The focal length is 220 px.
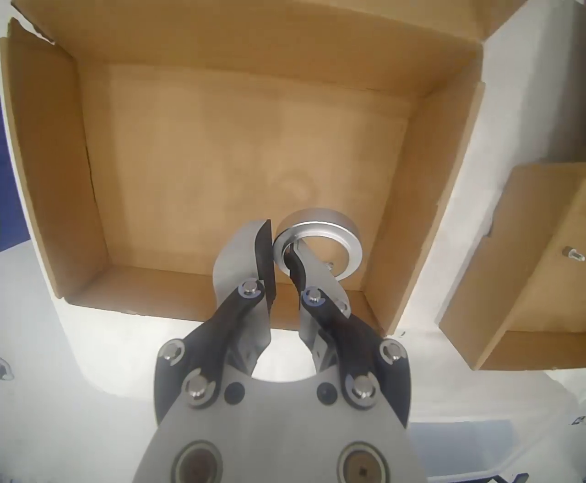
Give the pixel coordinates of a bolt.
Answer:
(571, 254)

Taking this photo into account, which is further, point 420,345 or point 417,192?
point 420,345

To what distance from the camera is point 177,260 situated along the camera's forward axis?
9.60 inches

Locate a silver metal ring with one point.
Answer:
(329, 225)

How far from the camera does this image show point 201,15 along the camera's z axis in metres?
0.127

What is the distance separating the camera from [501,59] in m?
0.170

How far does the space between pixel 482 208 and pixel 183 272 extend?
13.10 inches

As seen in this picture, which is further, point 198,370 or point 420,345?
point 420,345

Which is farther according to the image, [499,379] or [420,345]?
[499,379]

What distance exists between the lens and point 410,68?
14.9cm

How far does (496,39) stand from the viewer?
16.4cm

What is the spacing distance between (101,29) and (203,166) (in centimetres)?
11.9

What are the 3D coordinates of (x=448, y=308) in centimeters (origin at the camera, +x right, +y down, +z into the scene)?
(20.7, 8.5, 26.7)

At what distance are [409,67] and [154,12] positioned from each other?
17.6cm

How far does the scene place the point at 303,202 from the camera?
219mm

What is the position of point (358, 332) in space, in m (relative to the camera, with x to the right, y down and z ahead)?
(0.027, 0.033, 0.078)

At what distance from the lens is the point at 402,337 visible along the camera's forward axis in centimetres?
29.1

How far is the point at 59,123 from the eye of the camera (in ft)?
0.547

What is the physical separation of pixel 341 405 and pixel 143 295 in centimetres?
22.3
